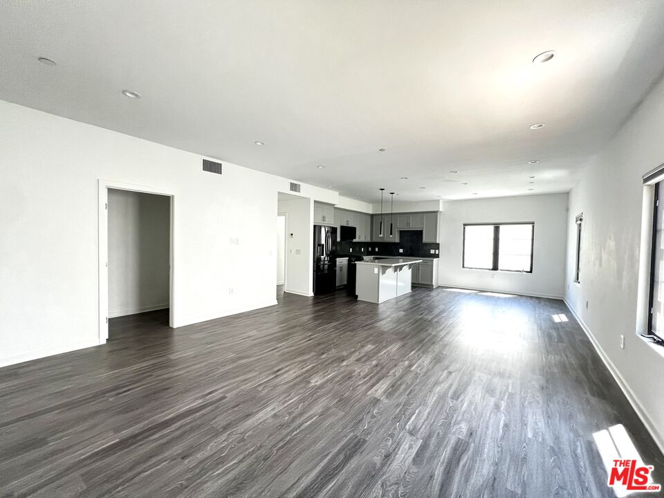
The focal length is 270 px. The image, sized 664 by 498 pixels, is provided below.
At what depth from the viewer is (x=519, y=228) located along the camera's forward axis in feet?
25.4

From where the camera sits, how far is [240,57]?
6.77 feet

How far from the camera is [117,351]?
3.41 metres

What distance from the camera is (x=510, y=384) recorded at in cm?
277

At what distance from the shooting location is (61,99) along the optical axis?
2.78m

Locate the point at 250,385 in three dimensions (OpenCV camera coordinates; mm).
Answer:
(-802, 1336, 2662)

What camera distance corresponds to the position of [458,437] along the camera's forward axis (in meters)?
1.99

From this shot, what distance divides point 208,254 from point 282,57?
3573 mm

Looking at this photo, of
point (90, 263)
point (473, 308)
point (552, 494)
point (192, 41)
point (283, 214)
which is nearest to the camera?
point (552, 494)

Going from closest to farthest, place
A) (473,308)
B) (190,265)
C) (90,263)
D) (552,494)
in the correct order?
(552,494), (90,263), (190,265), (473,308)

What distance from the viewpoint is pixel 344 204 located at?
336 inches

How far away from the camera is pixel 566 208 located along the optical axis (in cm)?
707

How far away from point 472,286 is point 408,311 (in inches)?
156

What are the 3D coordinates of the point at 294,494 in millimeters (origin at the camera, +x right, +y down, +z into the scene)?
(-211, 1374, 1521)

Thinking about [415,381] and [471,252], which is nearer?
[415,381]

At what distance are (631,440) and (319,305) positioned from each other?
476 cm

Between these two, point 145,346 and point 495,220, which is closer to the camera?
point 145,346

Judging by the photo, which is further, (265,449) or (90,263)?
(90,263)

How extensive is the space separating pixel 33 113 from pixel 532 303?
9374 mm

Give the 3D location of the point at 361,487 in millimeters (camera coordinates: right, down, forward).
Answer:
(170, 1377, 1573)

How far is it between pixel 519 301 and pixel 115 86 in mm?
8414

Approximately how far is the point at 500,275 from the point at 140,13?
908 cm

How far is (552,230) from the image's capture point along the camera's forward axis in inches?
285
